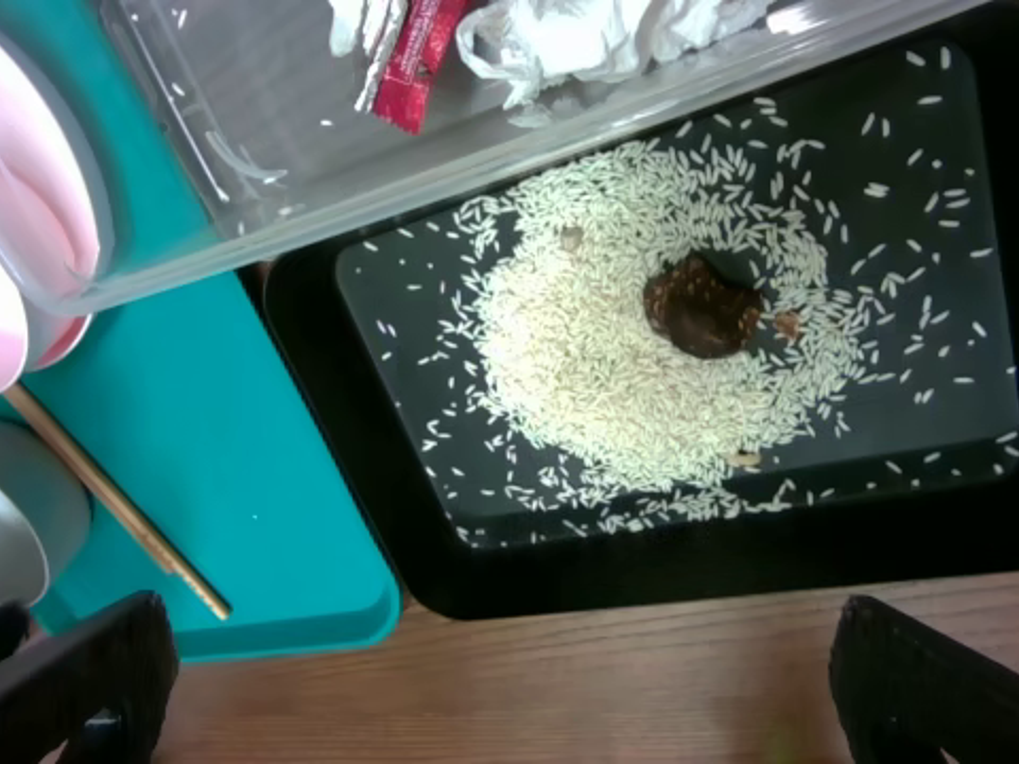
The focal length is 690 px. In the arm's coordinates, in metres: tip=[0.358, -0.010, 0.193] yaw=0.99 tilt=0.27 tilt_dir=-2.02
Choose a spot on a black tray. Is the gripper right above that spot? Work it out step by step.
Black tray: at (1007, 523)
Where the gripper would land: (636, 250)
Gap right in the picture ~ 0.146 m
Gap up in the picture ~ -0.087 m
Picture right, in the arm's axes = (cos(yaw), sin(yaw)) = (cos(0.99), sin(0.99)) = (0.549, 0.836)
Picture up, in the arm's axes = (-sin(yaw), cos(yaw)) = (-0.836, 0.549)
Move = gap right * picture right + gap up * picture up = 0.146 * (0.549, 0.836) + (-0.087) * (-0.836, 0.549) = (0.153, 0.074) m
Target = tip + move = (0.358, -0.010) + (0.153, 0.074) = (0.511, 0.064) m
Distance to move = sqrt(0.153**2 + 0.074**2) = 0.170 m
Lined up (within 0.02 m)? 0.170 >= 0.02, so no
